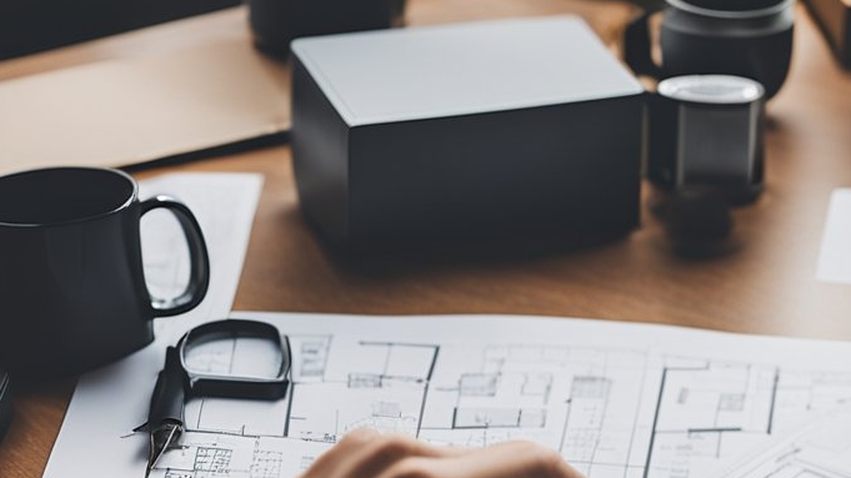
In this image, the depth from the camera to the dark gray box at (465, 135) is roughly 42.9in.
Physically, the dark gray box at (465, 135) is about 7.5in in length.
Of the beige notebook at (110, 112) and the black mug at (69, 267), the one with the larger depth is the beige notebook.
